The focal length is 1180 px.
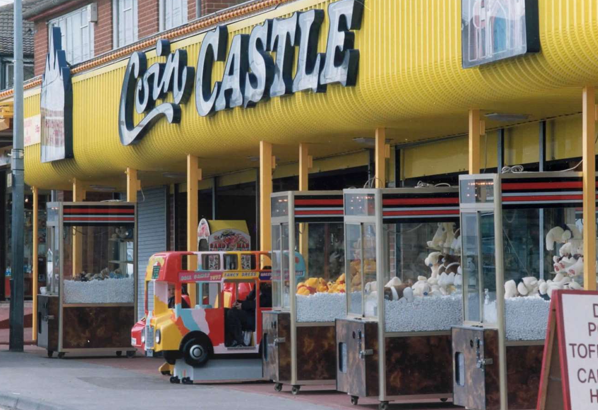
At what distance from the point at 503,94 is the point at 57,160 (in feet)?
42.6

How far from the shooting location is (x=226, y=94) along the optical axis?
1696 centimetres

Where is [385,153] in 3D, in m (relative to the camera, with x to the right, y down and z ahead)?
(1.11, -0.66, 15.15)

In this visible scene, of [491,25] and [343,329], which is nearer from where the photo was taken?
[491,25]

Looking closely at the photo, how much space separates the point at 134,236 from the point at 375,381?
8.87 meters

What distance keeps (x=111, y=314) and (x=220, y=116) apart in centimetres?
528

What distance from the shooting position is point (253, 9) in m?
16.6

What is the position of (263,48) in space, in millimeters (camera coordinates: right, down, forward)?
(-485, -2112, 15959)

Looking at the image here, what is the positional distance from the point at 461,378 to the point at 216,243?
920 centimetres

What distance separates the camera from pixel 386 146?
15.5m

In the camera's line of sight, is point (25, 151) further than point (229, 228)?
Yes

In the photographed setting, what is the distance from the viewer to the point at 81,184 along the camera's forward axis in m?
24.3

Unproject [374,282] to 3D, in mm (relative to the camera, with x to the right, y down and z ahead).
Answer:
(880, 904, 13673)

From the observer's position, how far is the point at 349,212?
14047mm

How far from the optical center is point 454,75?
12364 mm

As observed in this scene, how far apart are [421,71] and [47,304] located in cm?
1040

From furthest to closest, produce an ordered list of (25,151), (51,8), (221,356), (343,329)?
(51,8) → (25,151) → (221,356) → (343,329)

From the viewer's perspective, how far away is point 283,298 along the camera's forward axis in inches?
601

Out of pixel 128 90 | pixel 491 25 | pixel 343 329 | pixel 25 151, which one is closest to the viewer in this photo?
pixel 491 25

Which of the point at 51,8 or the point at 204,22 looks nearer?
the point at 204,22

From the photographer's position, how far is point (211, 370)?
1640 centimetres

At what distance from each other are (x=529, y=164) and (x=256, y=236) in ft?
32.6

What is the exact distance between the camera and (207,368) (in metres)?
16.4
